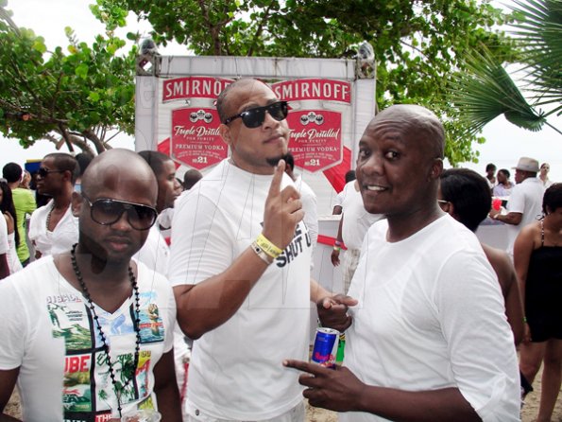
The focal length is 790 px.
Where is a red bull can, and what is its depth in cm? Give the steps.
Location: (325, 347)
Edges: (323, 365), (328, 328)
Size in pixels = √((328 - 323)² + (365 - 328)²) = 37 px
Real size ≈ 10.5 cm
Distance = focal length · real size / size in pixels = 790 · 10.5 / 37 = 224.2 cm
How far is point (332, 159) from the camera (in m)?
2.176
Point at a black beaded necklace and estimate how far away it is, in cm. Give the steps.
Location: (102, 334)
Edges: (76, 243), (121, 415)
Size in pixels = √((121 - 76)² + (415 - 243)²) = 178 px
Real size ≈ 46.9 cm
Distance = focal length · real size / size in pixels = 790 · 46.9 / 178 = 208.2 cm
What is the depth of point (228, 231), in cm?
226.4
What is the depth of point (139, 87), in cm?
205.4
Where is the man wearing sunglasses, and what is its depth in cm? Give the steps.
Location: (245, 270)
Edges: (242, 417), (247, 79)
Size in pixels = √((247 - 242)² + (417 - 79)²) = 338 px
Real size ≈ 95.7 cm
Distance = focal length · real size / size in pixels = 790 · 95.7 / 338 = 223.7 cm
